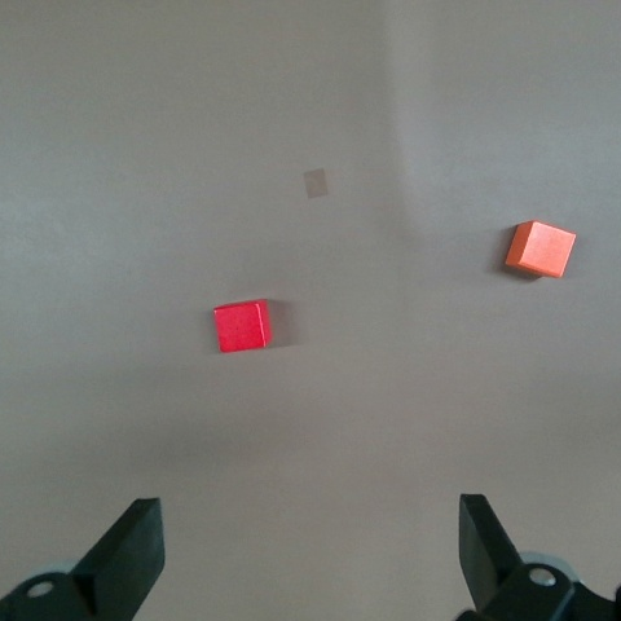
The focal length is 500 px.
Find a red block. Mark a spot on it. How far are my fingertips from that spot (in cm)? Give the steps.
Where the fingertips would meet: at (314, 505), depth: about 16.4 cm
Red block: at (242, 322), depth: about 53.4 cm
Forward = object depth - fingertip depth = 53.4 - 16.4 = 37.0 cm
Right of the fingertips: about -9.9 cm
Down from the fingertips: about -5.5 cm
Total distance = sqrt(forward^2 + right^2 + down^2) = sqrt(37.0^2 + (-9.9)^2 + (-5.5)^2) = 38.7 cm
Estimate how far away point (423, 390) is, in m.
0.595
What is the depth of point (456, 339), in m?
0.589
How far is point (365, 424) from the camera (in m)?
0.599
